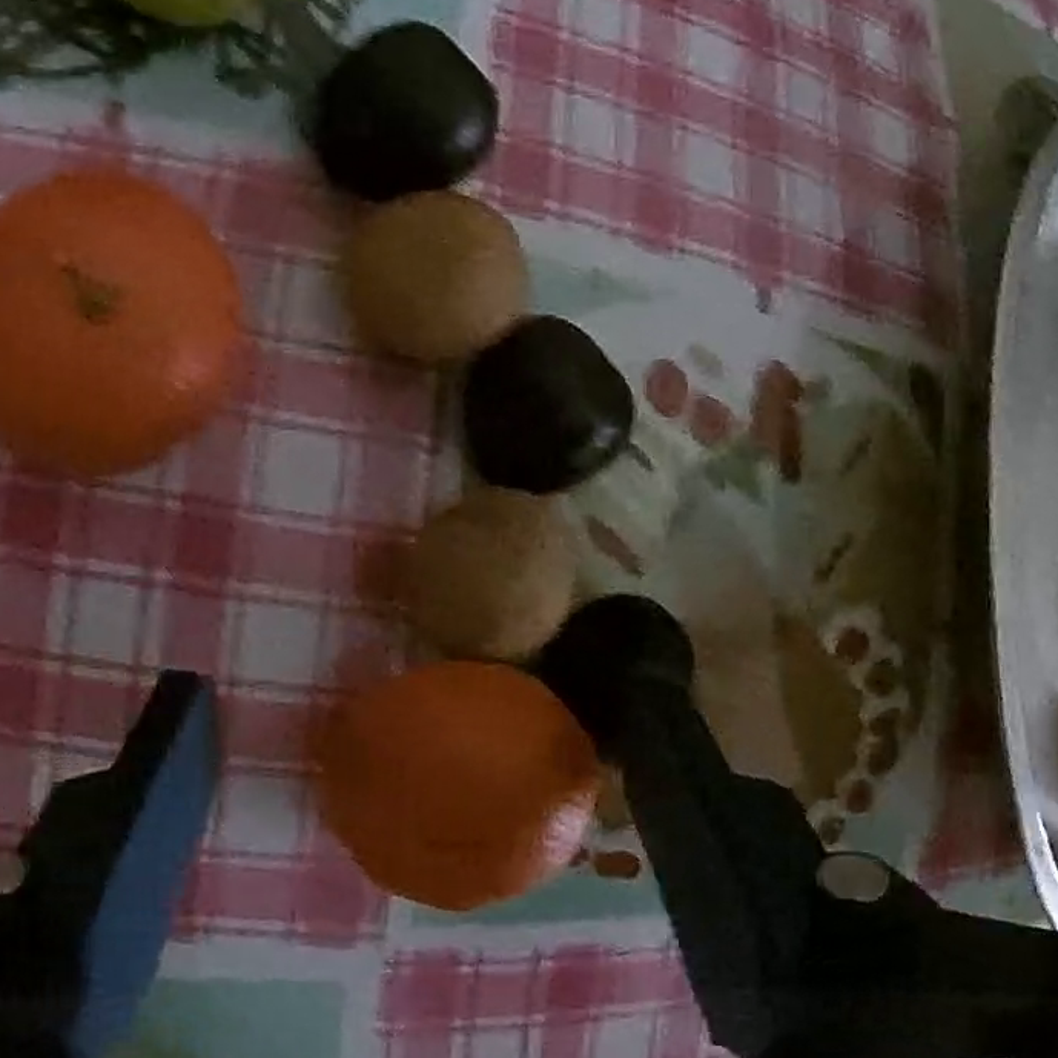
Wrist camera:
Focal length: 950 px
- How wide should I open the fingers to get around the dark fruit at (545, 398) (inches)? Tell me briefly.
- About 1.0 in across.
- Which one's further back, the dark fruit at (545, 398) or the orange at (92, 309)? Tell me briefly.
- The dark fruit lies farther out.
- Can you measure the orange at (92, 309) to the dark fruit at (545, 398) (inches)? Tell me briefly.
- Around 2.6 in, point to point.
